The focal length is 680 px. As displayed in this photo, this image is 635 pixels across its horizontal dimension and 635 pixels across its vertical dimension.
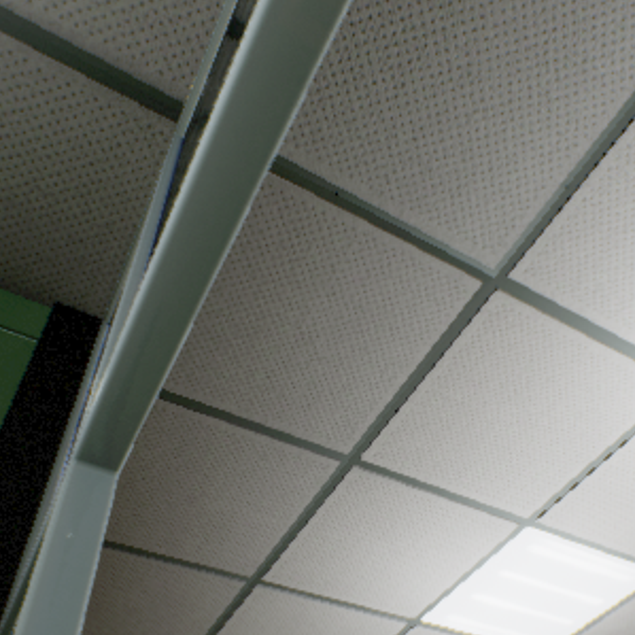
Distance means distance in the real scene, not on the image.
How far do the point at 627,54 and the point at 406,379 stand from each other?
125cm

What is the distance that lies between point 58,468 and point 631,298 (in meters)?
1.97

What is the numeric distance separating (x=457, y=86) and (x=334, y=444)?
1435 mm

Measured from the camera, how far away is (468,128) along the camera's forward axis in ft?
6.85

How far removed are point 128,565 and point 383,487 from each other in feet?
4.38

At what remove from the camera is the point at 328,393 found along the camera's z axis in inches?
104

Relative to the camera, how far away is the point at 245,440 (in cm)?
277

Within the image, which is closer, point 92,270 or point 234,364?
point 92,270

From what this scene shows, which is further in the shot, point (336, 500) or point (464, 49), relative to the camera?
point (336, 500)

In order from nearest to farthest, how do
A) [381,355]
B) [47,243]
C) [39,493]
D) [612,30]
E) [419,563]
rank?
[39,493]
[612,30]
[47,243]
[381,355]
[419,563]

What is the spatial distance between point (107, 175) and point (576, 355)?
68.7 inches

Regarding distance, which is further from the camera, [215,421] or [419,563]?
[419,563]

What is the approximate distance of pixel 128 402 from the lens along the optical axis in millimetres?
935

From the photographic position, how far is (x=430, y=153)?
2.13 meters

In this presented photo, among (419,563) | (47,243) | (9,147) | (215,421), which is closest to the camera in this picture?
(9,147)

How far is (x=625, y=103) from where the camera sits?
81.4 inches

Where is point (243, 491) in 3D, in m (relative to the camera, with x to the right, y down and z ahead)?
(-0.33, 0.79, 2.94)

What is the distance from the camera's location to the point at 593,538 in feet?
10.5

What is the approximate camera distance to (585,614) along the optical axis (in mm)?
3629

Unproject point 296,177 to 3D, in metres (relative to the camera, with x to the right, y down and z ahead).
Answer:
(-0.06, -0.40, 2.18)

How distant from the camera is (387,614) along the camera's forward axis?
3.58 meters

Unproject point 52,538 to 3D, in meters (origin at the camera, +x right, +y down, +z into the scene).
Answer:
(-0.35, 0.30, 0.88)

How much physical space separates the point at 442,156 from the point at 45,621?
1.73 m
